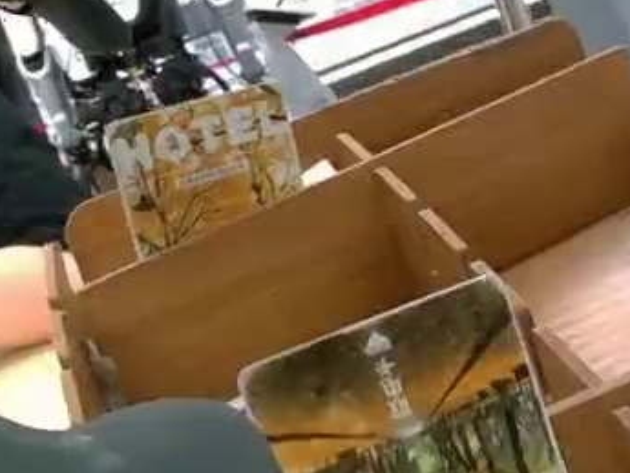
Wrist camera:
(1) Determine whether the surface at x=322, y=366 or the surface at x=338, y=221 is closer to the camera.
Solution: The surface at x=322, y=366 is nearer the lens.
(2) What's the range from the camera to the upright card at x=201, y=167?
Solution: Roughly 230 millimeters from the viewpoint.
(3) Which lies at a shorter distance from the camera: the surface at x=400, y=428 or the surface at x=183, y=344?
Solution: It looks like the surface at x=400, y=428 is nearer.
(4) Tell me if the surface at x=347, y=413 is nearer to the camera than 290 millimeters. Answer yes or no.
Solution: yes
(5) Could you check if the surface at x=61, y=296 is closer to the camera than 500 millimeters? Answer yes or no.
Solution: yes
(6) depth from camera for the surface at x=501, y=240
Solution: Around 267 millimeters.
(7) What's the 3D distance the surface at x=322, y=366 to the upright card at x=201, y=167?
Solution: They're about 92 millimeters apart.
